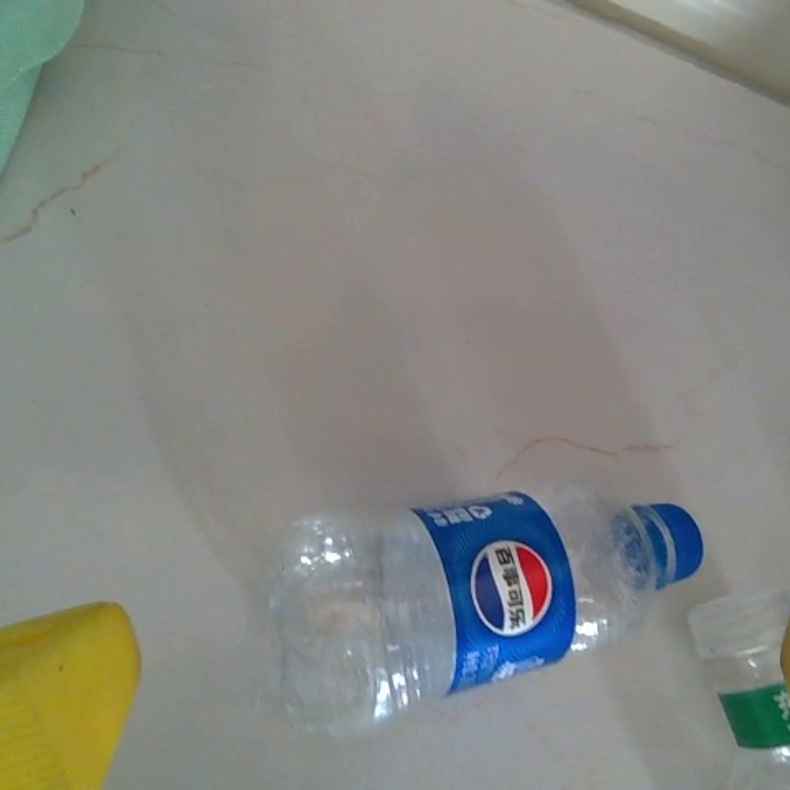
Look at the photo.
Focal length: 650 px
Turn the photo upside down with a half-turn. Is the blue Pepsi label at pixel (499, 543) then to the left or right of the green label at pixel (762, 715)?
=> right
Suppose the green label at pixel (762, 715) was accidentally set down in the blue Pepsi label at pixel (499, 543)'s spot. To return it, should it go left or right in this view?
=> right
